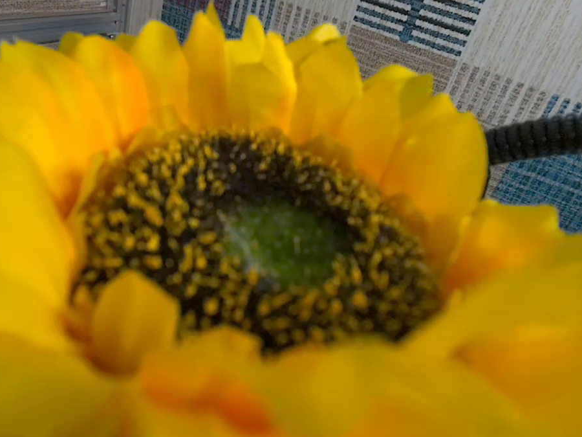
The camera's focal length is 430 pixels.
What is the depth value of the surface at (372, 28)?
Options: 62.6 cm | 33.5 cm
62.6 cm
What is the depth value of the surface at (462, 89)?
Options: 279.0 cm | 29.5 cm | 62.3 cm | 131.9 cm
62.3 cm
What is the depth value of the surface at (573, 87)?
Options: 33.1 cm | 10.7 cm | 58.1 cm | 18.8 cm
58.1 cm
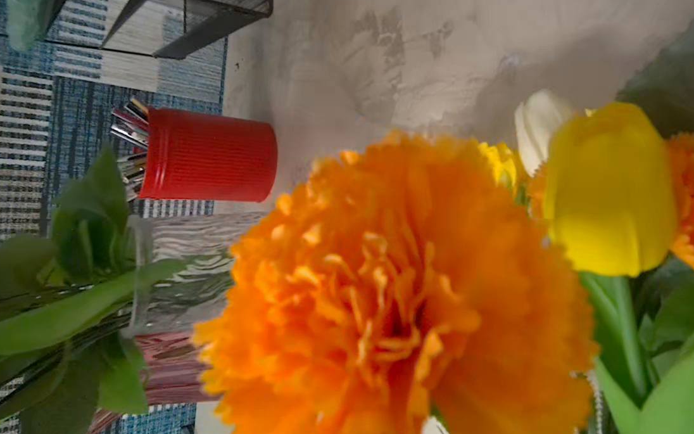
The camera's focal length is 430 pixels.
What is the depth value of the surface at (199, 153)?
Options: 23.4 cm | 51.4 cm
51.4 cm
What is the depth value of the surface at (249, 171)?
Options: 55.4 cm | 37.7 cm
55.4 cm
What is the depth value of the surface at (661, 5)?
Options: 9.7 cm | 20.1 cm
20.1 cm
